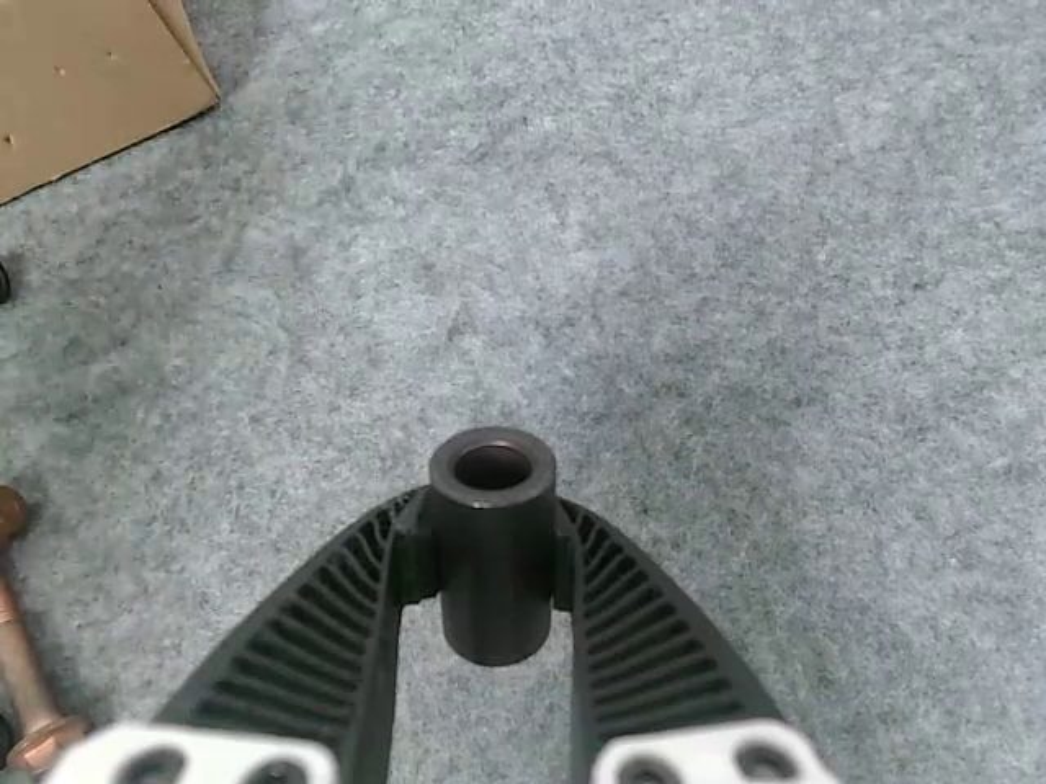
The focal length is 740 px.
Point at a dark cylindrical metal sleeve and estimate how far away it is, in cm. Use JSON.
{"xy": [487, 513], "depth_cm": 10.9}
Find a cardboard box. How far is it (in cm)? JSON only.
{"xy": [100, 74], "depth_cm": 24.4}
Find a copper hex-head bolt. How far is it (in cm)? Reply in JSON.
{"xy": [49, 730], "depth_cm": 19.7}
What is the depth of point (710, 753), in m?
0.075
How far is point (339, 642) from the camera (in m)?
0.094
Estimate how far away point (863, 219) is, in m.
0.242
